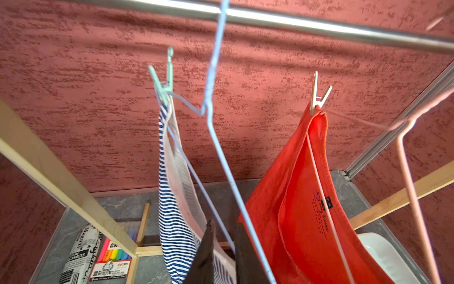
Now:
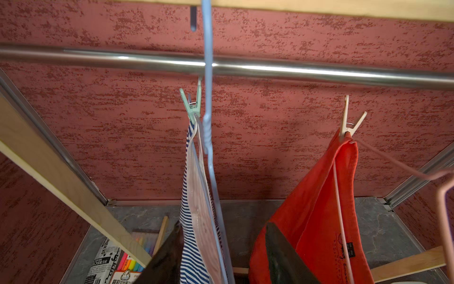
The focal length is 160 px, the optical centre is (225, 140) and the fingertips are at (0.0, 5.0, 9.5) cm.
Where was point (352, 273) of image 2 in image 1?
[332, 221]
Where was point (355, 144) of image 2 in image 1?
[325, 114]
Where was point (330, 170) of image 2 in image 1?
[304, 140]
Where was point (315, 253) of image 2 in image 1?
[295, 214]
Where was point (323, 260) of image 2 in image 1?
[302, 218]
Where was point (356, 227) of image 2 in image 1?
[332, 184]
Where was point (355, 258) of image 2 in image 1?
[333, 208]
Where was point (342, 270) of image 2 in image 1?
[322, 221]
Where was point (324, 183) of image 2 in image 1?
[299, 152]
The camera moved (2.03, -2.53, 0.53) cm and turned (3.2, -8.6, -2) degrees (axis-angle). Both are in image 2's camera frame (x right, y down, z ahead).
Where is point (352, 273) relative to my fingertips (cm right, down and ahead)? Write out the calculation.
Match in image 1: (332, 221)
Lens distortion: small, but non-square pixels can throw off triangulation
Depth by eye ≈ 18.0 cm
Right of the camera ≈ 14.5 cm
Down from the camera ≈ 14.1 cm
Offset = (right, down, depth) - fingertips = (14.5, 14.1, 18.0) - (0.0, 5.0, 9.5) = (14.5, 9.1, 8.5) cm
Would the fingertips close on that exact spot? no
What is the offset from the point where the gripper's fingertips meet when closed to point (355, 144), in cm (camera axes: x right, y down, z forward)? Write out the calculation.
Match in image 1: (325, 114)
Lens distortion: small, but non-square pixels can throw off triangulation
Depth by eye ≈ 25.0 cm
Right of the camera ≈ 20.5 cm
Down from the camera ≈ 0.5 cm
Offset = (right, down, depth) - fingertips = (20.5, 0.5, 25.0) - (0.0, 5.0, 9.5) = (20.5, -4.5, 15.5) cm
Would the fingertips close on that exact spot? no
